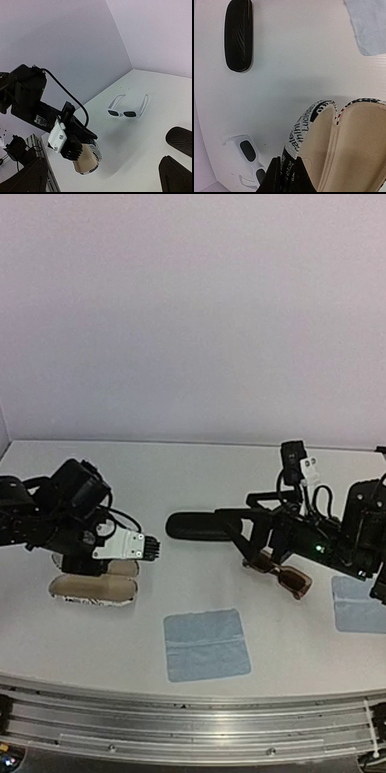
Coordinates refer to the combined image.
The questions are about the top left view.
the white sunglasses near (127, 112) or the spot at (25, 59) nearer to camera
The white sunglasses near (127, 112)
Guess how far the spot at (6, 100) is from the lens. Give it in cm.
24.9 cm
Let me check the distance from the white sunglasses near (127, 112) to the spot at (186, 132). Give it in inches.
9.4 in
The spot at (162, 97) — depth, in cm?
52.7 cm
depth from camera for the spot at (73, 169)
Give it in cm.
42.4 cm
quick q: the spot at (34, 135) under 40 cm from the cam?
No
